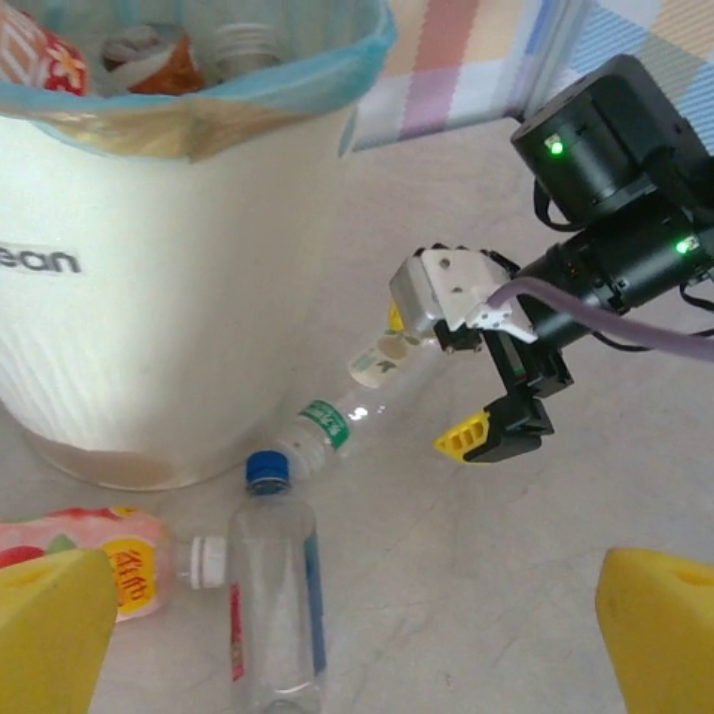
Q: Which is positioned closer to the gripper's fingertips, the pink bottle at (3,548) or the bin at (152,299)?
(A) the pink bottle
(B) the bin
A: B
Q: Moving the bin at (152,299) toward the blue-capped bottle at (272,580): is that a move to the left or to the right in this view?
(A) left
(B) right
A: B
Q: Moving the bin at (152,299) toward the blue-capped bottle at (272,580): up or down, as seen in the picture?
(A) down
(B) up
A: A
